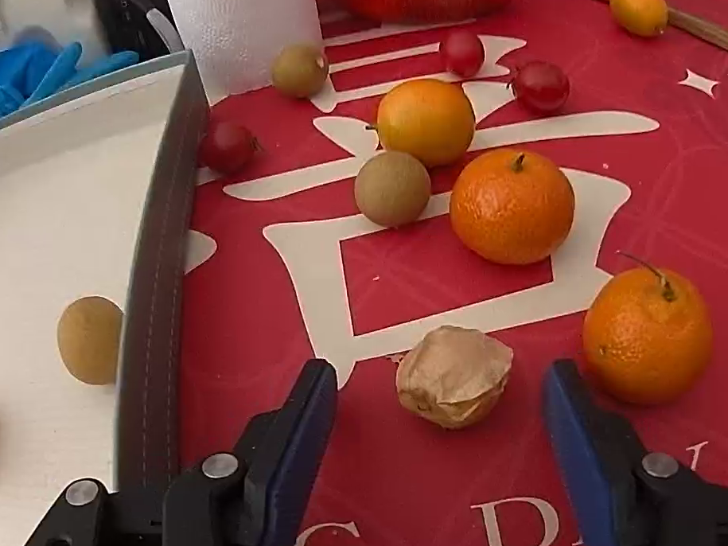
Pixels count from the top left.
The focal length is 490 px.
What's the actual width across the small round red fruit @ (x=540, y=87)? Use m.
0.025 m

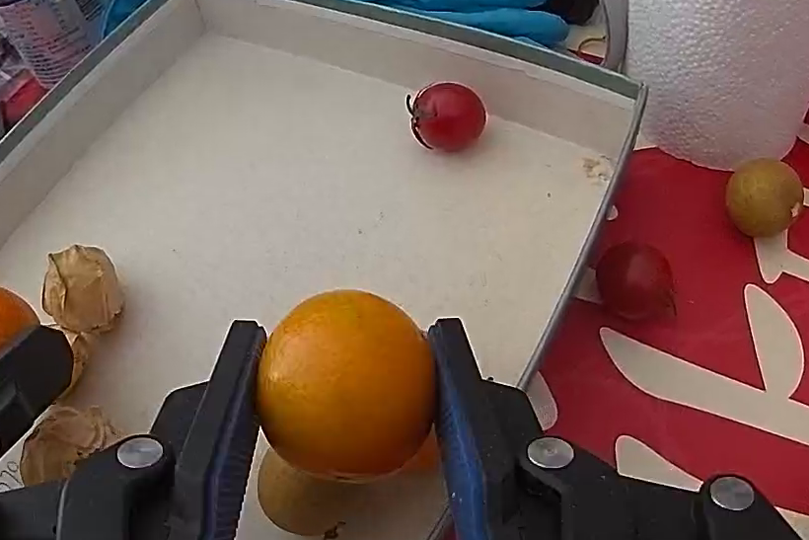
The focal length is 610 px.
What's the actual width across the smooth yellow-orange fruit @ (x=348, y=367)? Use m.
0.030 m

